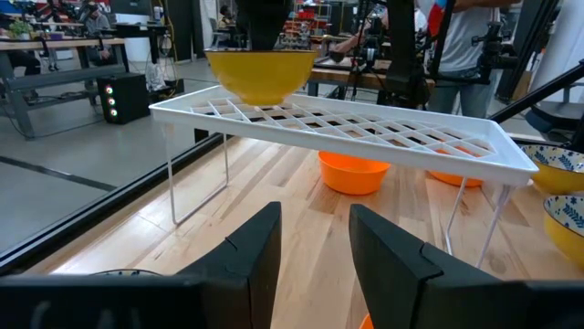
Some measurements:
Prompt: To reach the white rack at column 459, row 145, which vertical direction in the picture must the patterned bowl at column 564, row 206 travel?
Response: up

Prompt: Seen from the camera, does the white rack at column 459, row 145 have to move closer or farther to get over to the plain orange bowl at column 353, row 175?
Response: farther

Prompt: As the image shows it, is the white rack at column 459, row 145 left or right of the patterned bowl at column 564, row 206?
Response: left

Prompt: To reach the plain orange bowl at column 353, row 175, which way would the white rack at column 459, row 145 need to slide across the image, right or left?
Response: left

